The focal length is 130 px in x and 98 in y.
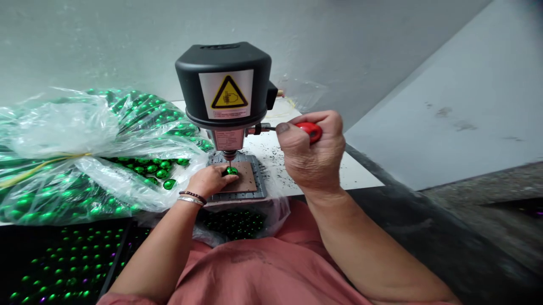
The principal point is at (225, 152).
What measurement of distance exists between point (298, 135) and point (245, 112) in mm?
54

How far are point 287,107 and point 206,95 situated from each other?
68.0 cm

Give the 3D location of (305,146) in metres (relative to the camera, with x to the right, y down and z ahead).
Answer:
(0.072, -0.007, 0.120)

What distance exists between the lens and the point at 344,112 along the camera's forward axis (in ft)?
3.427

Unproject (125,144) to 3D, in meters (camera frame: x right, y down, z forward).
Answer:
(-0.262, -0.026, 0.344)

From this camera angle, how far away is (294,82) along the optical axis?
67.3 centimetres

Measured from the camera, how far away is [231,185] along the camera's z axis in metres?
0.329

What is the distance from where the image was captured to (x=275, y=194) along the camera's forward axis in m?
0.331

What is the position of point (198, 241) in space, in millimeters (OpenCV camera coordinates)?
(-83, 354, 395)

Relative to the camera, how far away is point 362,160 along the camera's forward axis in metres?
1.221

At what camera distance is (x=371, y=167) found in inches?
44.18

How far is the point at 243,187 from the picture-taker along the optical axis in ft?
1.060

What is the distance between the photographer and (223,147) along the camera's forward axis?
0.203 m

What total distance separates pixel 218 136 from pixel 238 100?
7.8 cm

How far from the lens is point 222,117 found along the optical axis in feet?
0.391
